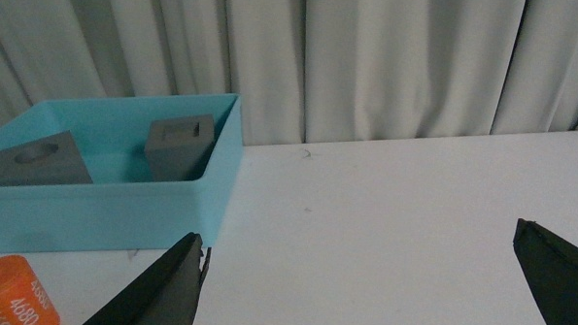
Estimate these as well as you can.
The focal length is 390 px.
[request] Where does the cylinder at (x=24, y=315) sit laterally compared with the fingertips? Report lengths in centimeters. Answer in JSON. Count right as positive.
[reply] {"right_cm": -26.0}
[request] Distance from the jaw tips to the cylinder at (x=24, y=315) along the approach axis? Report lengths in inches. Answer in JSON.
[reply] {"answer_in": 5.6}
